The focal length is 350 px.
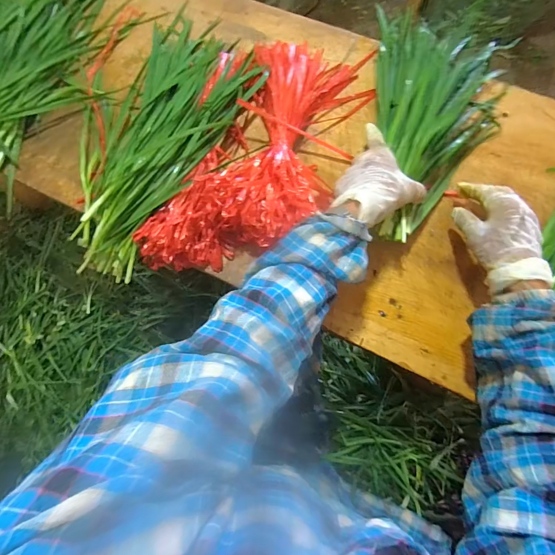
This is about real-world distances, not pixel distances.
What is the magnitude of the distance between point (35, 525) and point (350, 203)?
0.323 meters

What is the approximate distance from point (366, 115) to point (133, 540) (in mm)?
542

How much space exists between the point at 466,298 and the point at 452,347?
66 millimetres

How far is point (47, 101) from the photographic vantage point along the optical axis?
20.81 inches

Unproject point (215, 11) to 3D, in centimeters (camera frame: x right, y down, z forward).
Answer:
(-10.6, -45.7, 58.0)

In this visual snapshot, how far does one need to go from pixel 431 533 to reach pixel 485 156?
539 mm

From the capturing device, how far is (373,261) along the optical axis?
461 millimetres

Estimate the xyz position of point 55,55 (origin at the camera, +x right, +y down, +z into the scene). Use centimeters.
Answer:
(-35.1, -35.2, 53.8)

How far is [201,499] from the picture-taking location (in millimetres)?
177

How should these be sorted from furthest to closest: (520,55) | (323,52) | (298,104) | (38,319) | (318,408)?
(520,55) > (38,319) > (318,408) > (323,52) > (298,104)

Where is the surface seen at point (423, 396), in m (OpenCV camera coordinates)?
(0.298, 0.241, 0.735)

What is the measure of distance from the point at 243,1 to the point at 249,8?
1.5 centimetres

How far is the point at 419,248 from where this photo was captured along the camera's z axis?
1.538 ft

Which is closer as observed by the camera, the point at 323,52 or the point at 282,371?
the point at 282,371

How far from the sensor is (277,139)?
1.549ft

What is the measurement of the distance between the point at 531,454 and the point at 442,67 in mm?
434

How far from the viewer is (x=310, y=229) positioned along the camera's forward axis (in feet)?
1.085

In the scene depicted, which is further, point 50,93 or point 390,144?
point 50,93

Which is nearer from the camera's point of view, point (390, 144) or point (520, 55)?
point (390, 144)

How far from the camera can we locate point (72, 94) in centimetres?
53.7

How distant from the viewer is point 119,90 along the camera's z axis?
53.6 centimetres

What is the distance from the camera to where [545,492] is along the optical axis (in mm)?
287

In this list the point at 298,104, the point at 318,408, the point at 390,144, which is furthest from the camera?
the point at 318,408
